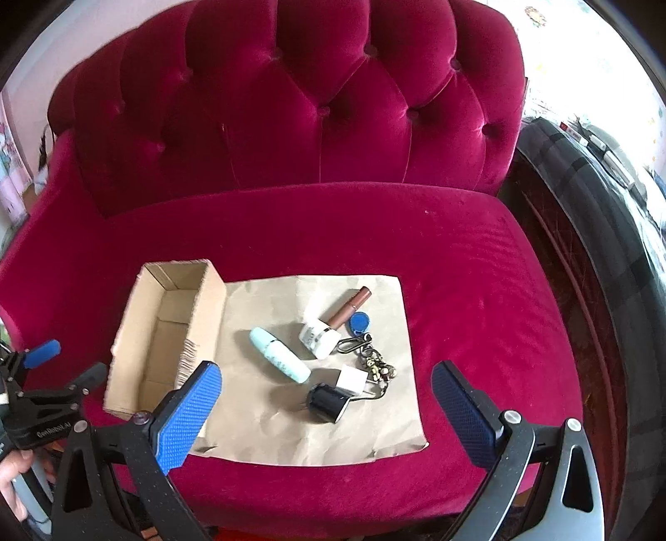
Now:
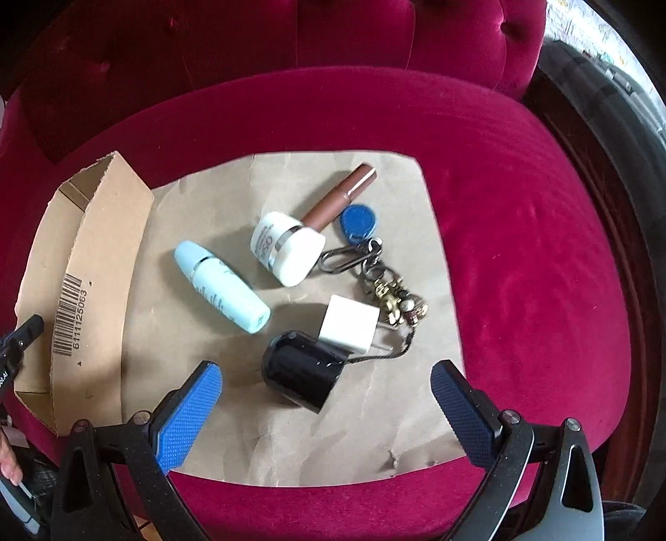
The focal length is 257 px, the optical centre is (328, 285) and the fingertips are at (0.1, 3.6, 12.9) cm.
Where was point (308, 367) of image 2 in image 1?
[331, 400]
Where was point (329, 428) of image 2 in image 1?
[340, 434]
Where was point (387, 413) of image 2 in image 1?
[372, 428]
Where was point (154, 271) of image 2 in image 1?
[231, 341]
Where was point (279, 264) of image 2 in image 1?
[316, 348]
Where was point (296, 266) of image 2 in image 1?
[325, 349]
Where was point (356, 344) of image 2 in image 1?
[355, 391]
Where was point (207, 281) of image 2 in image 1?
[274, 354]
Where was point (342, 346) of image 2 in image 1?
[348, 391]
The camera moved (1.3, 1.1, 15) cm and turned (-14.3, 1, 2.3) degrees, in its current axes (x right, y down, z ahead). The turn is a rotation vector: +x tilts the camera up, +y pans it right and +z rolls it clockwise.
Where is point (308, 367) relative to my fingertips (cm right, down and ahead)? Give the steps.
Match in image 1: (331, 400)
Lens distortion: too large to triangulate
Depth ≈ 12.9 cm
Right of the camera = (x - centre x) × depth / focal length = (308 - 328) × 12.9 / 257 = -1.0 cm
Down from the camera = (y - centre y) × depth / focal length = (367 - 285) × 12.9 / 257 = 4.1 cm
Offset = (right, down, depth) - fingertips = (-1.0, 4.1, 12.9) - (0.1, 3.6, 12.9) = (-1.1, 0.5, 0.0) cm
Would closing now pinch that exact spot? yes
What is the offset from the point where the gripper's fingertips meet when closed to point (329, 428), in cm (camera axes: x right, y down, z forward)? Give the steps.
Match in image 1: (340, 434)
Lens distortion: too large to triangulate
Depth ≈ 14.5 cm
Right of the camera ≈ 0.0 cm
Down from the camera ≈ 9.0 cm
Offset = (right, down, depth) - fingertips = (0.0, 9.0, 14.5) - (0.1, 3.6, 12.9) = (-0.1, 5.4, 1.6) cm
Would closing now pinch that exact spot? no
